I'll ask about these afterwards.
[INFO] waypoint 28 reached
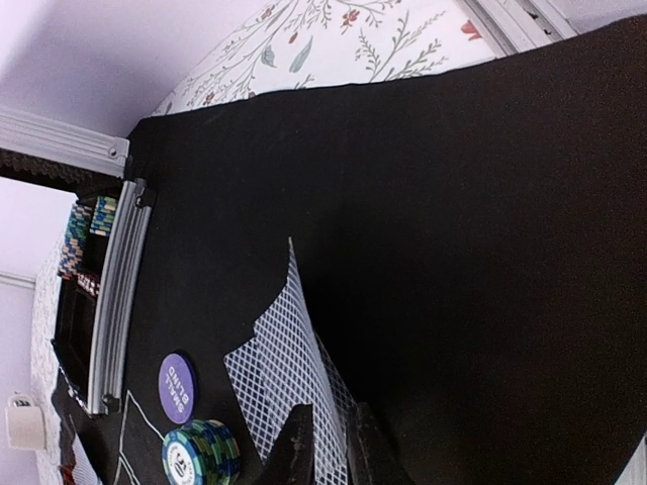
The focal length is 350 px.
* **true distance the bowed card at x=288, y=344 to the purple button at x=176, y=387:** 10.9 centimetres
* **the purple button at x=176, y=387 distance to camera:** 19.4 centimetres
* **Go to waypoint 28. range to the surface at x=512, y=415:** 8.4 centimetres
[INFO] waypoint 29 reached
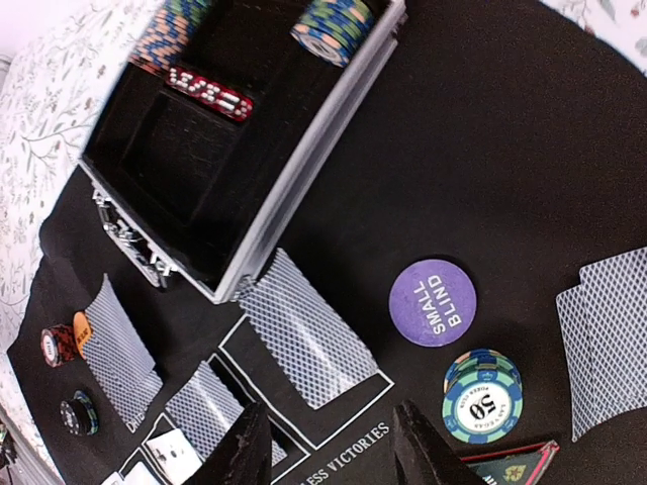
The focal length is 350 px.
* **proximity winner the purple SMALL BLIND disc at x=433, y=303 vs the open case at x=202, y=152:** the purple SMALL BLIND disc
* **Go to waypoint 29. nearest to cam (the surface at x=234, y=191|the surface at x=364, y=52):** the surface at x=364, y=52
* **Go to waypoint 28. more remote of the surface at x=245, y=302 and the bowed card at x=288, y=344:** the surface at x=245, y=302
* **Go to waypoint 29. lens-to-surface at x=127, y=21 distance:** 29.4 centimetres
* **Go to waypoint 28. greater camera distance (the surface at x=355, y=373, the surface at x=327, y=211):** the surface at x=327, y=211
